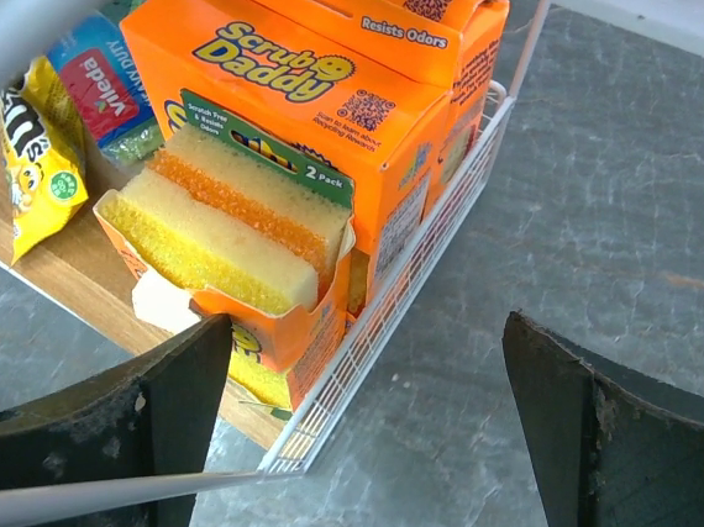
If the hand sits mid-frame, which side of it, left or right, has less room to spare because of the yellow snack bag seen at (37, 114)?

left

If the image were rotated by two quarter turns, would the yellow snack bag seen at (37, 114) sit on the left or right?

right

